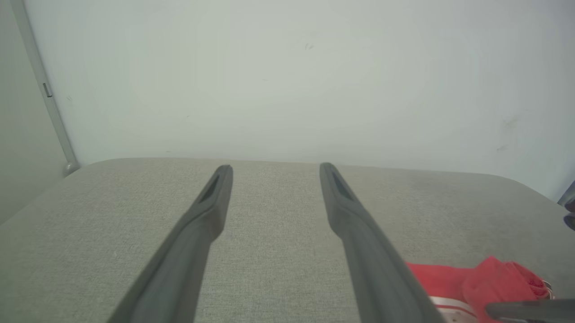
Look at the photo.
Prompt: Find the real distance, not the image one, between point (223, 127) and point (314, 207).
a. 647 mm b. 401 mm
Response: b. 401 mm

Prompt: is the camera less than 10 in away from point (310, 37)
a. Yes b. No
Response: b. No

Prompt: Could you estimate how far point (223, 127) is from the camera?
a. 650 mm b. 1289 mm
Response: a. 650 mm

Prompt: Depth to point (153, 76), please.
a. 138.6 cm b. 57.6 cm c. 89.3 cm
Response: b. 57.6 cm

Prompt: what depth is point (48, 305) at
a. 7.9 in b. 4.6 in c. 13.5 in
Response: a. 7.9 in

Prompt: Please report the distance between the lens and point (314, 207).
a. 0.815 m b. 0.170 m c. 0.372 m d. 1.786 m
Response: c. 0.372 m

